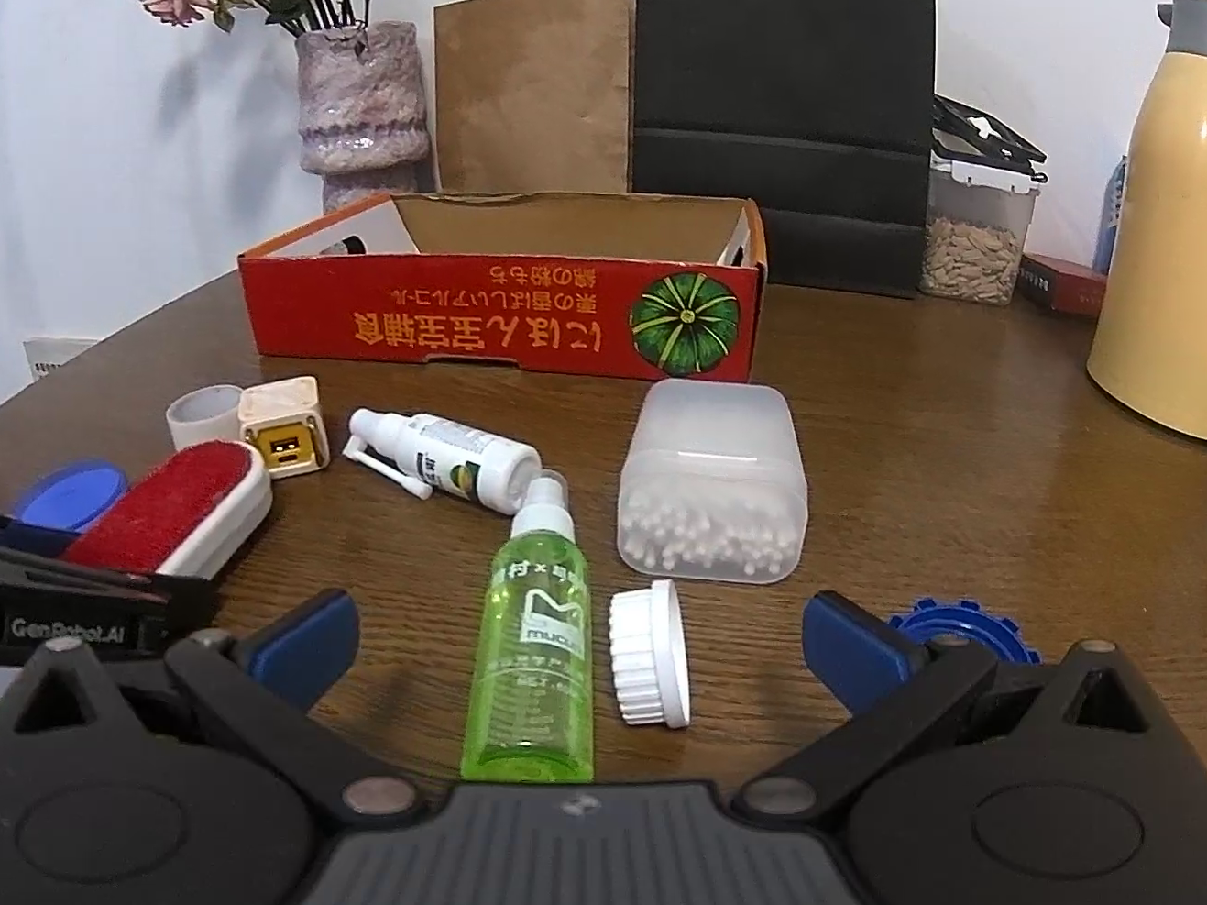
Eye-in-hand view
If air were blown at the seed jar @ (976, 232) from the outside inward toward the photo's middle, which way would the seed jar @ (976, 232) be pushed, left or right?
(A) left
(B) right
A
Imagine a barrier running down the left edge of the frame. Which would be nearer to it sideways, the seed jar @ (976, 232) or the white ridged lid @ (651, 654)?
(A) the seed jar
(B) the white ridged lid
B
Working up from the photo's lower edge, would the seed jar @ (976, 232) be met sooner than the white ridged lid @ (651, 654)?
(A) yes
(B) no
B
